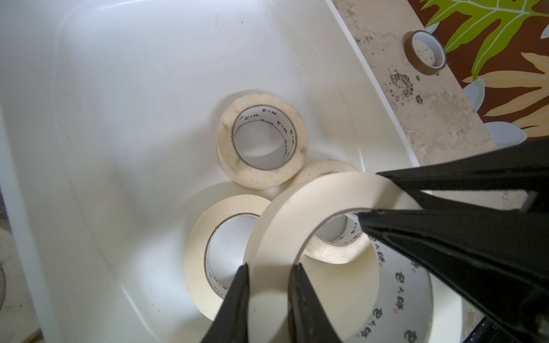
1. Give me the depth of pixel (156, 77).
Maybe 25cm.
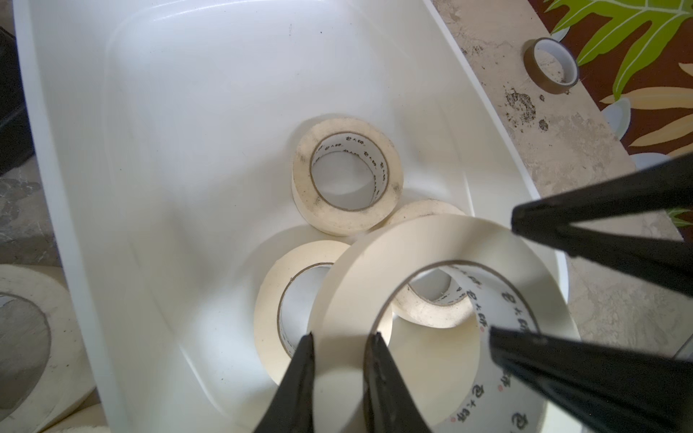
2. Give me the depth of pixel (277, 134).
Maybe 27cm.
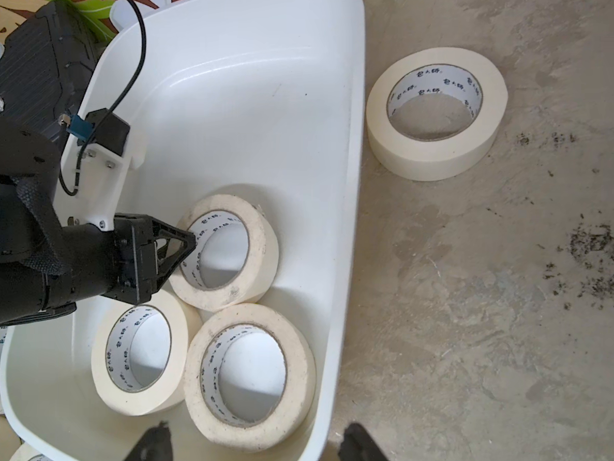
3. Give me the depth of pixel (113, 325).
Maybe 34cm.
